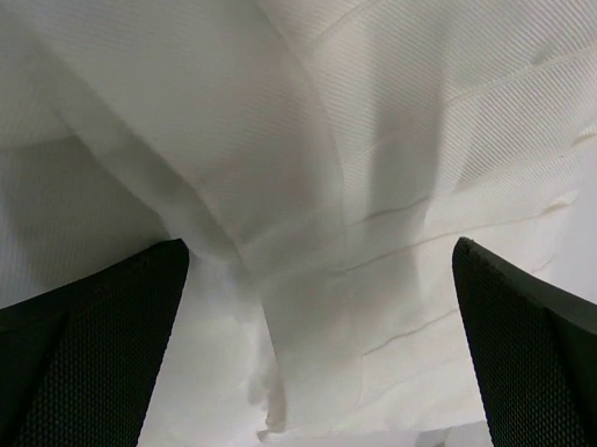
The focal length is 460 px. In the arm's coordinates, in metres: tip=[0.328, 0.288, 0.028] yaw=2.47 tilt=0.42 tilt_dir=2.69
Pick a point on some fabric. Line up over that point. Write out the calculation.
Fabric: at (332, 94)
Where the gripper would land: (315, 238)
Gap right in the picture: about 0.009 m
Gap up in the picture: about 0.052 m
Picture right, in the arm's axes = (cos(yaw), sin(yaw)) = (cos(2.47), sin(2.47)) = (-0.783, 0.622)
Picture up, in the arm's axes = (-sin(yaw), cos(yaw)) = (-0.622, -0.783)
Move = gap right * picture right + gap up * picture up = 0.009 * (-0.783, 0.622) + 0.052 * (-0.622, -0.783) = (-0.039, -0.035) m
New position = tip + move = (0.328, 0.288) + (-0.039, -0.035) = (0.289, 0.253) m
Length of the move = sqrt((-0.039)^2 + (-0.035)^2) = 0.052 m
Lined up before the move (within 0.02 m)? 0.052 >= 0.02, so no
